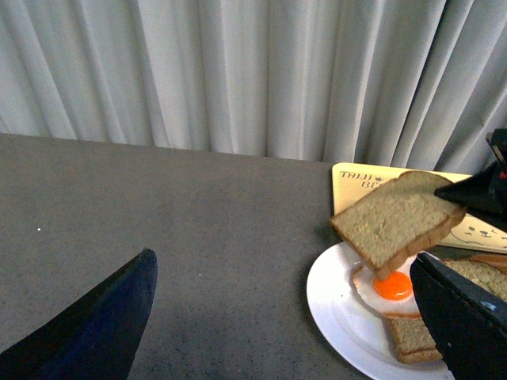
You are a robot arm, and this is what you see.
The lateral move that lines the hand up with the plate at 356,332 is 0.103 m to the right.
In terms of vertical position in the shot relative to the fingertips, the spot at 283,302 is further down.
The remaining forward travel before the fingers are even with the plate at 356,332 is 0.142 m.
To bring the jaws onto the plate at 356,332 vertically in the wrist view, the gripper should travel 0.230 m down.
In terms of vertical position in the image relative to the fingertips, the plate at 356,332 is further down.
